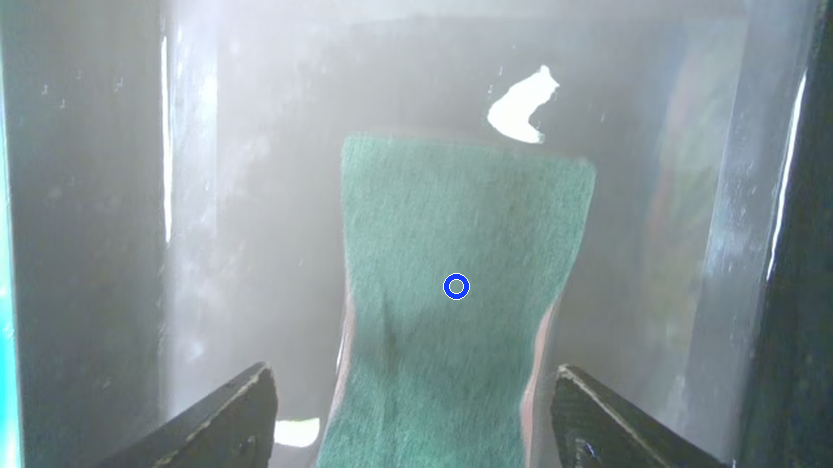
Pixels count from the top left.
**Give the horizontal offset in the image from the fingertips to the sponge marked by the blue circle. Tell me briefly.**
0.010m to the right, roughly.

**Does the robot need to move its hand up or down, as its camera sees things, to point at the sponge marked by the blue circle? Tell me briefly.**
Shift up.

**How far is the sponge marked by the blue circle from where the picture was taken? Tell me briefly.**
I'd estimate 0.091m.

